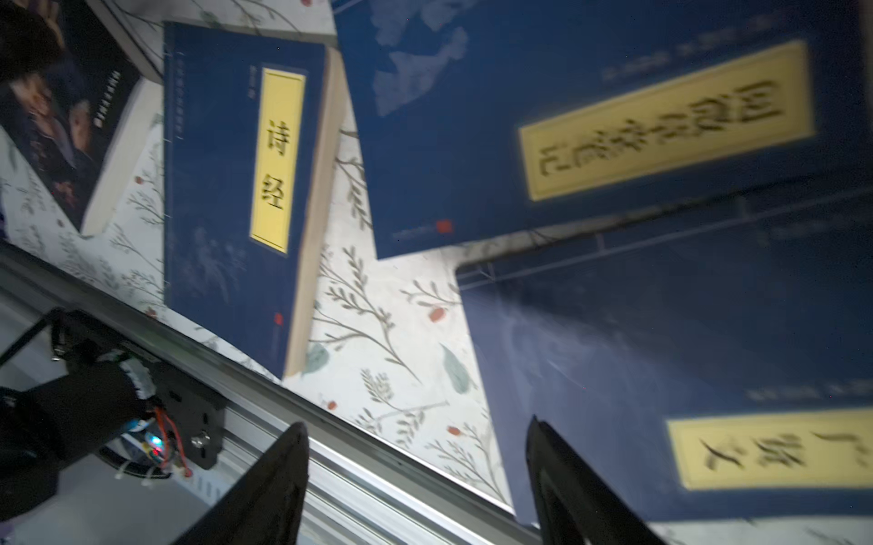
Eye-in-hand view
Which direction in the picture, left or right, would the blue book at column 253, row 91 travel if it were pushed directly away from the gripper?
left

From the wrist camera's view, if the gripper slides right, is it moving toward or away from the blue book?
away from

